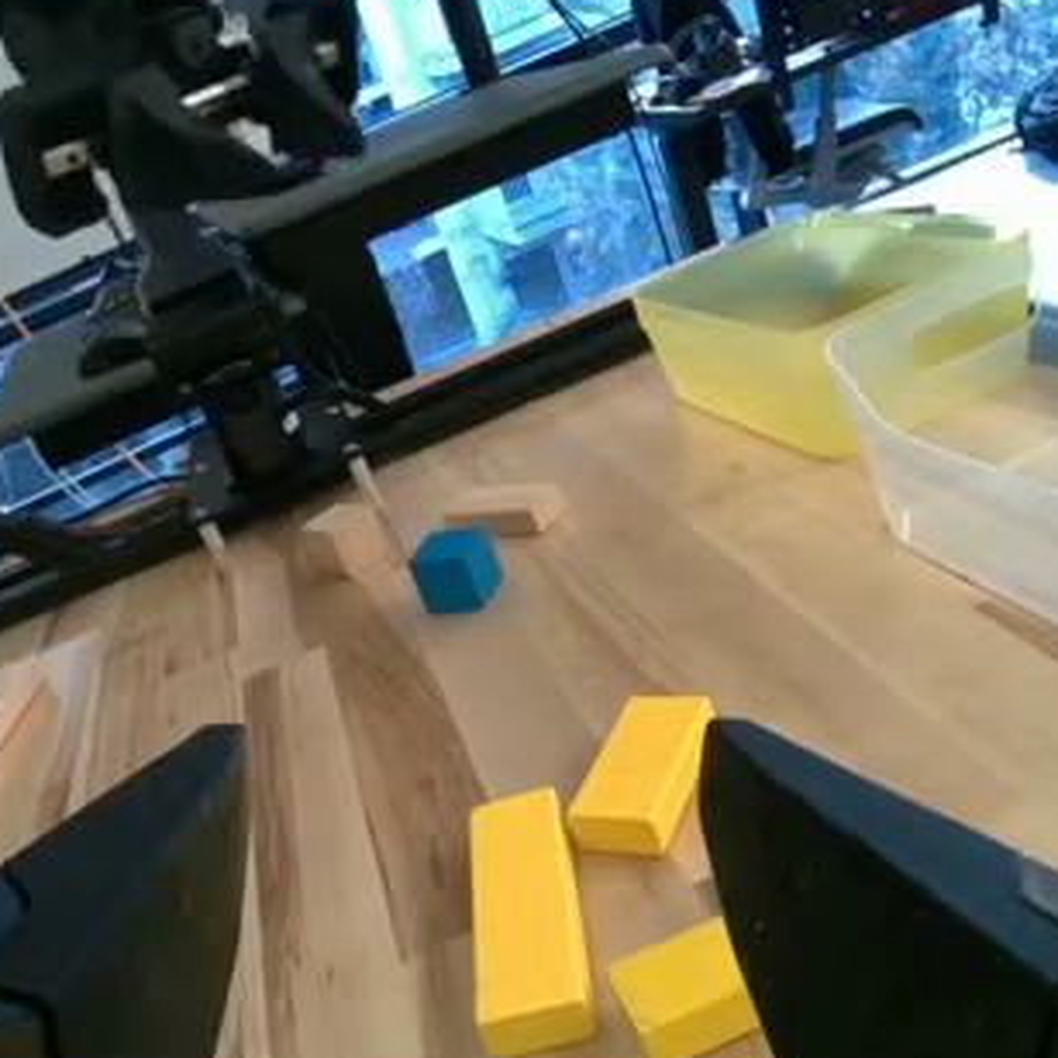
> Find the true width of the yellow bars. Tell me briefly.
Roughly 3.0cm.
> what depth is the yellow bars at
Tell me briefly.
31.7cm or so.
